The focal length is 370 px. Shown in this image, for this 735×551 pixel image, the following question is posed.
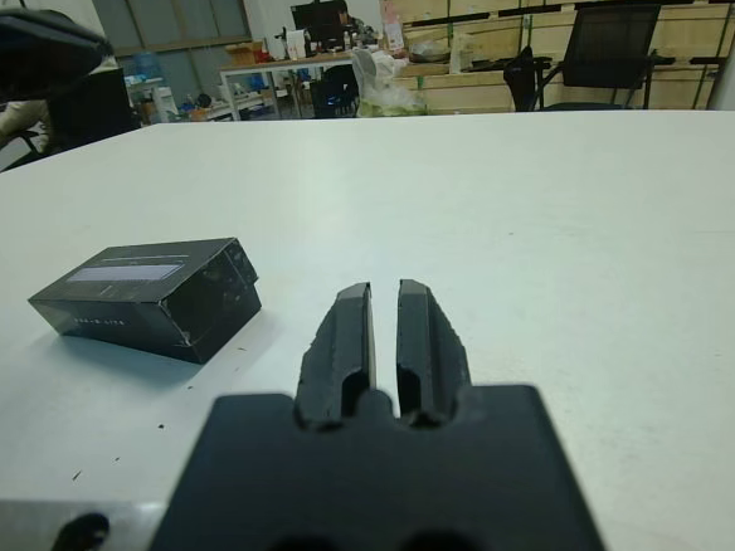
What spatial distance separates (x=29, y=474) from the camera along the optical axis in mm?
139

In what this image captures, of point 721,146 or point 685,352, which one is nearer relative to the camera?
point 685,352

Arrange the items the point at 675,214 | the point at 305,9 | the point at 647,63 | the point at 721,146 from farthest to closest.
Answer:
the point at 305,9, the point at 647,63, the point at 721,146, the point at 675,214

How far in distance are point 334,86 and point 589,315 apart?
409.4 centimetres

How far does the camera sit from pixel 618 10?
1922 mm

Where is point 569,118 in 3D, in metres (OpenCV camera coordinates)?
(0.273, -0.211, 0.509)

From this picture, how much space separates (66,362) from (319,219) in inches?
7.61

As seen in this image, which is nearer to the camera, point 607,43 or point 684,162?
point 684,162

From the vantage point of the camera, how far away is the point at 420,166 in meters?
0.408

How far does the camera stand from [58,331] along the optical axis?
22.2 centimetres

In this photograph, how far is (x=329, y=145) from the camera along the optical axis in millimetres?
542

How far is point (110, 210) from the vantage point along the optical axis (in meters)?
0.413

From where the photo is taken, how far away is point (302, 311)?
209mm

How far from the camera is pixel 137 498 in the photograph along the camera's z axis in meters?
0.126

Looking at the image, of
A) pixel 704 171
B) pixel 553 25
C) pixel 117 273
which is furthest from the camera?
pixel 553 25

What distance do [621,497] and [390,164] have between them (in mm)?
383

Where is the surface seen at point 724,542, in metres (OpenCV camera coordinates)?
(0.098, 0.073, 0.089)

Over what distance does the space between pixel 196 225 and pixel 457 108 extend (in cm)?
262.4

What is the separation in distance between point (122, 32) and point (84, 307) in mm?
5187

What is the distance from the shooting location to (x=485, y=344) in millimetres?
168

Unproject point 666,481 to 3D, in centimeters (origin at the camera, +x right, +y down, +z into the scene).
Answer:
(9.3, 6.4, 10.6)

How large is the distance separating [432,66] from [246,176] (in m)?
2.681

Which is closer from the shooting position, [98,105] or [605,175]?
[605,175]
